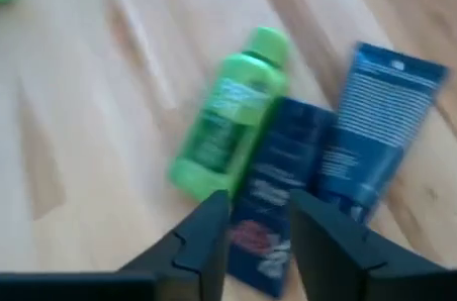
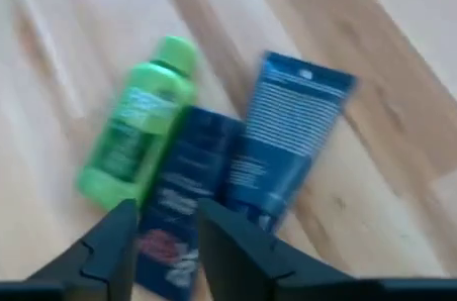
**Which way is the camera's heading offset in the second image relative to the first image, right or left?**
Right

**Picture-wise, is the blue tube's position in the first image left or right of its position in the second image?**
Right

